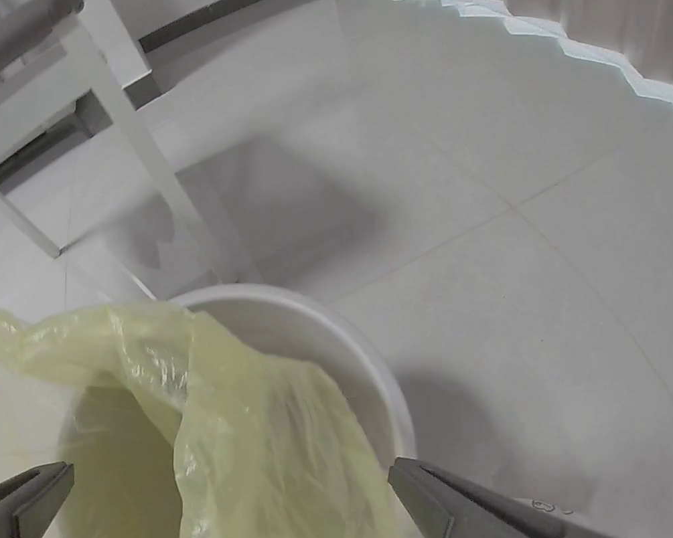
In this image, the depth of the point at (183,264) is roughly 56.6 cm.
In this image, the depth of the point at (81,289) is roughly 56.4 cm.
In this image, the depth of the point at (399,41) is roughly 98.7 cm.
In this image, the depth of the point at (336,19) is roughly 119.3 cm.
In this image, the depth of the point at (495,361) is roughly 42.1 cm.
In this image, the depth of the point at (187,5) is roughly 140.4 cm.
